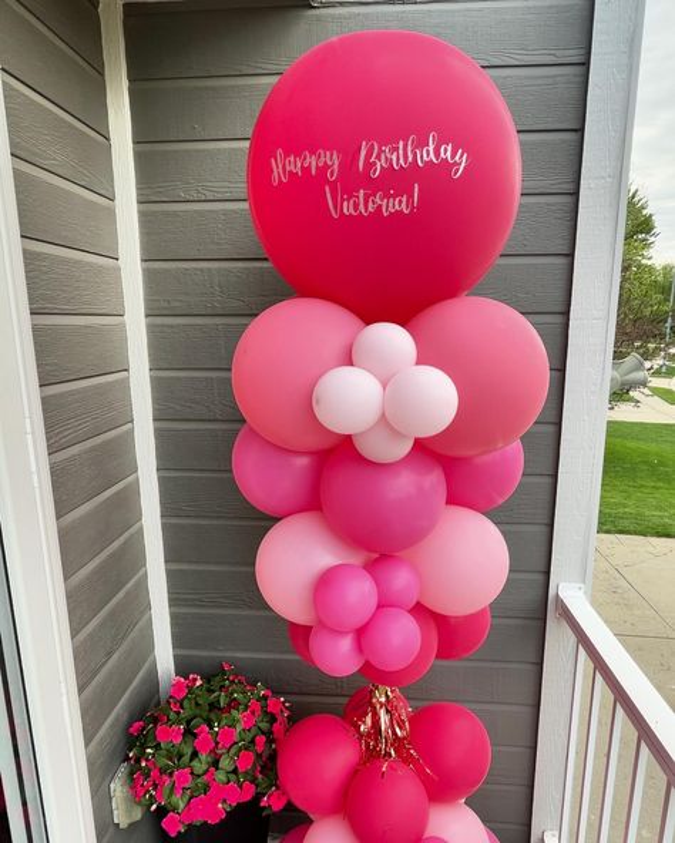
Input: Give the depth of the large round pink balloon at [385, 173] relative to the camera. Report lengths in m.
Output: About 1.25 m
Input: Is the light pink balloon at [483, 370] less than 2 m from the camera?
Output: Yes
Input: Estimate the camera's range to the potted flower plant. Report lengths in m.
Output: About 1.85 m
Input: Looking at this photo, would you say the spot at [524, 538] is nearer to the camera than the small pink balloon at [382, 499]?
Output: No
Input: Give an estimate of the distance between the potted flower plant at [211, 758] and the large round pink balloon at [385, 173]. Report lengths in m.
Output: About 1.50 m
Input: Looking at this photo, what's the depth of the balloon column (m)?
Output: About 1.29 m
